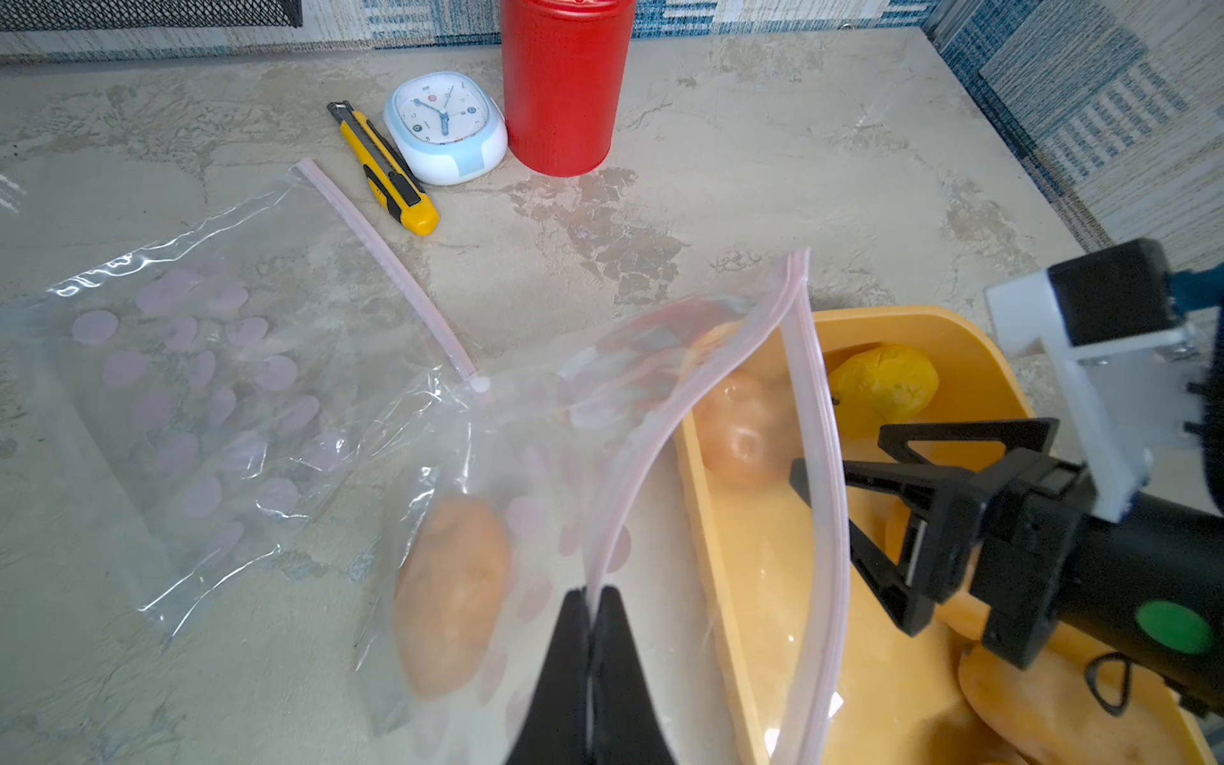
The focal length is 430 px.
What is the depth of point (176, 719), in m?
0.237
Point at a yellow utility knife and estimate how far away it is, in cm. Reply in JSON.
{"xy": [393, 182], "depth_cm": 36.8}
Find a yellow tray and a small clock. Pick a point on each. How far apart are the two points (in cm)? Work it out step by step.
Yellow tray: pixel (903, 718), depth: about 27.7 cm
Small clock: pixel (444, 118), depth: about 38.3 cm
Difference across the image: about 54.0 cm
Depth difference = 38.3 - 27.7 = 10.6 cm
Straight-line distance = sqrt(difference across the image^2 + depth difference^2) = sqrt(54.0^2 + 10.6^2) = 55.0 cm
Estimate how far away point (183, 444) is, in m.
0.288
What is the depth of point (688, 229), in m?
0.410
